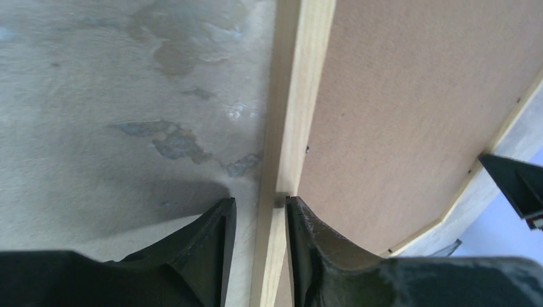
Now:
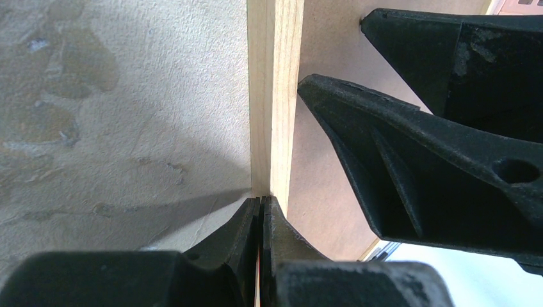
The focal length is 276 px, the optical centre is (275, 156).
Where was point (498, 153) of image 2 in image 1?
moved
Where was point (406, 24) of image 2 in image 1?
moved
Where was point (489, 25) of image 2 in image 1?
moved
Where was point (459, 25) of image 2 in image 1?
moved
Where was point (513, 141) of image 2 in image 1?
out of view
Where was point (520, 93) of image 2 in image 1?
out of view
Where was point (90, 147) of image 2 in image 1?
[249, 45]
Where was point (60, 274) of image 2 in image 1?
on the gripper
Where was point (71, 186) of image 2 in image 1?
[228, 76]
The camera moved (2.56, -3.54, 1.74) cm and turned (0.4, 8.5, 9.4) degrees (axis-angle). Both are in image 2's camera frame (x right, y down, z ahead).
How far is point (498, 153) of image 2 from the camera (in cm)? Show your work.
Same point in image 1: it moved, so can't triangulate
Depth ≈ 7.5 cm
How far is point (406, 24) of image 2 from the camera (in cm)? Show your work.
Same point in image 1: it moved, so can't triangulate
Depth ≈ 13.1 cm
